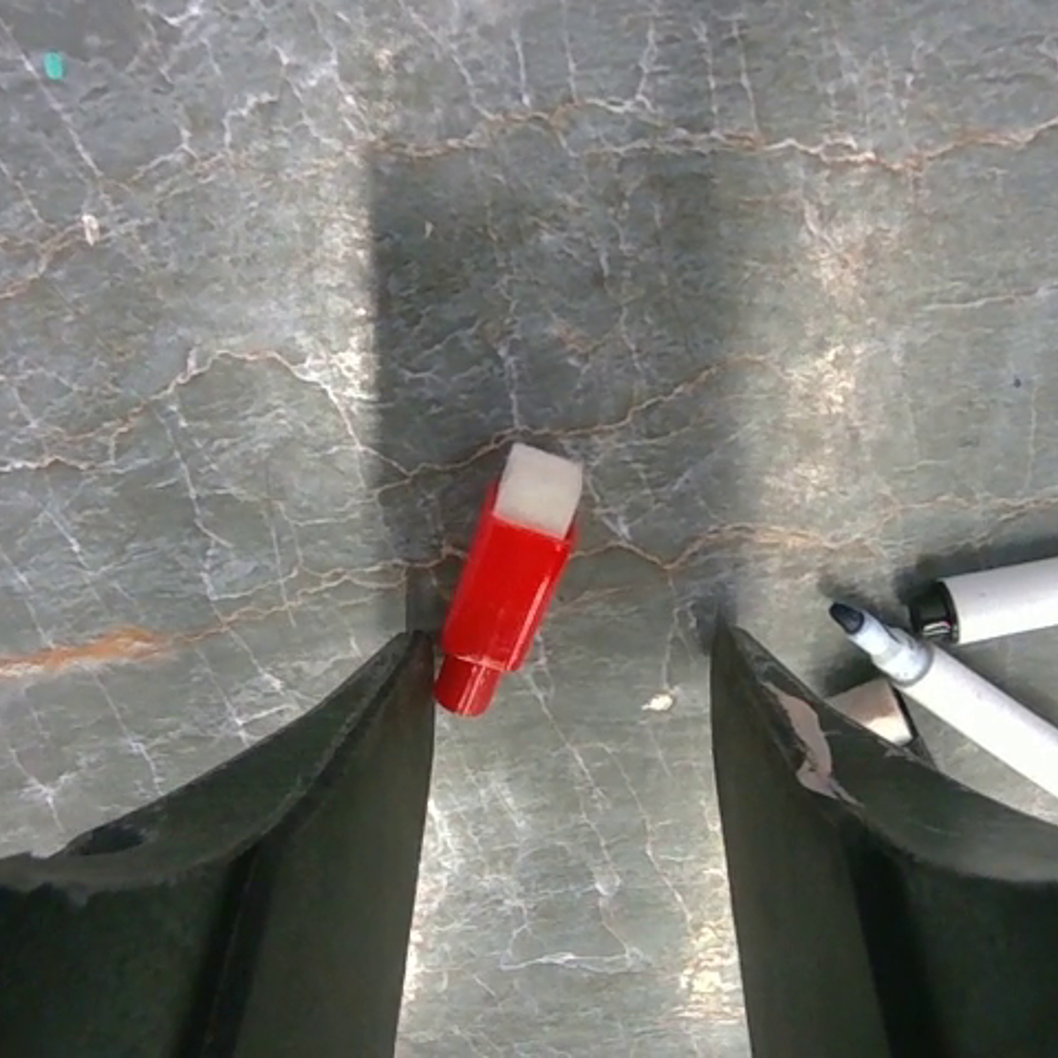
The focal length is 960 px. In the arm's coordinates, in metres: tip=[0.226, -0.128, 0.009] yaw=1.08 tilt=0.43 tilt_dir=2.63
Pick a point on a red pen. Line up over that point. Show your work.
Red pen: at (525, 519)
Where the gripper would land: (571, 648)
Error right in the image ≈ -0.006 m
Error up in the image ≈ 0.025 m
Image right, in the arm's axes = (cos(yaw), sin(yaw)) = (cos(1.08), sin(1.08)) = (0.471, 0.882)
Image up, in the arm's axes = (-sin(yaw), cos(yaw)) = (-0.882, 0.471)
Move = error right * image right + error up * image up = -0.006 * (0.471, 0.882) + 0.025 * (-0.882, 0.471) = (-0.025, 0.006) m
New position = tip + move = (0.226, -0.128) + (-0.025, 0.006) = (0.201, -0.122) m
Length of the move = sqrt((-0.025)^2 + 0.006^2) = 0.026 m
Lined up before moving (within 0.02 m)? 0.026 >= 0.02, so no
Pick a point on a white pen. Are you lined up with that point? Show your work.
White pen: at (935, 682)
Where the gripper would land: (571, 648)
Error right in the image ≈ 0.056 m
Error up in the image ≈ -0.002 m
Image right, in the arm's axes = (cos(yaw), sin(yaw)) = (cos(1.08), sin(1.08)) = (0.471, 0.882)
Image up, in the arm's axes = (-sin(yaw), cos(yaw)) = (-0.882, 0.471)
Move = error right * image right + error up * image up = 0.056 * (0.471, 0.882) + (-0.002) * (-0.882, 0.471) = (0.028, 0.048) m
New position = tip + move = (0.226, -0.128) + (0.028, 0.048) = (0.254, -0.080) m
Length of the move = sqrt(0.028^2 + 0.048^2) = 0.056 m
Lined up (within 0.02 m)? 0.056 >= 0.02, so no
